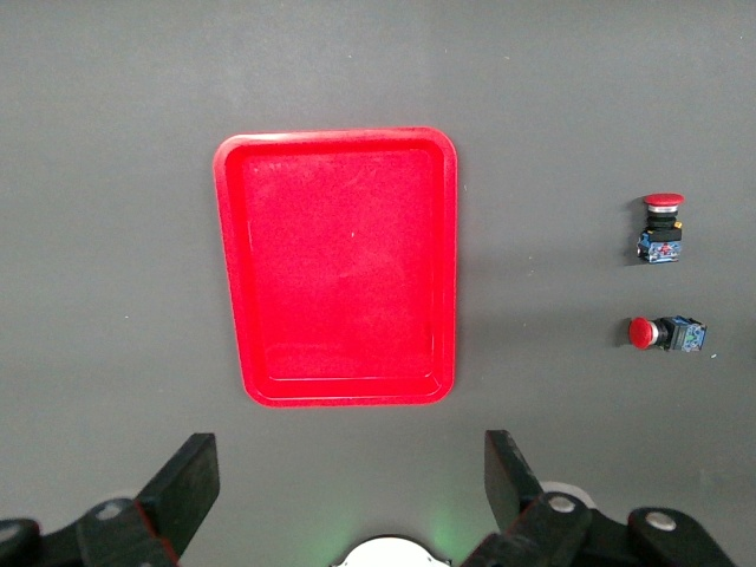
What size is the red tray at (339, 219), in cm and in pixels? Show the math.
Actual size ≈ 33.0 cm
Opposite edges: (333, 131), (342, 405)
Apparent size = √((342 - 333)² + (405 - 131)²) = 274 px
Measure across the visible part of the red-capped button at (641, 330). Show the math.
Actual size ≈ 3.8 cm
Opposite edges: (641, 318), (641, 349)
Apparent size = 349 - 318 = 31 px
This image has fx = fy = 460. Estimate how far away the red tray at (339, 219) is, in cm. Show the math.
Depth = focal length × actual size / apparent size = 460 × 33.0 / 274 = 55.4 cm
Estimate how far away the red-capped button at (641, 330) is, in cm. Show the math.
Depth = focal length × actual size / apparent size = 460 × 3.8 / 31 = 56.4 cm
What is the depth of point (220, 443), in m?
0.633
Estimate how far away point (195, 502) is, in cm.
13.4
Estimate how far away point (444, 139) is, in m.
0.484
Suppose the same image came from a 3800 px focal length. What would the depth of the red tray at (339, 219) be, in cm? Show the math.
Depth = focal length × actual size / apparent size = 3800 × 33.0 / 274 = 457.7 cm
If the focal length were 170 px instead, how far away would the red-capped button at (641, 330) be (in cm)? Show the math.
Depth = focal length × actual size / apparent size = 170 × 3.8 / 31 = 20.8 cm
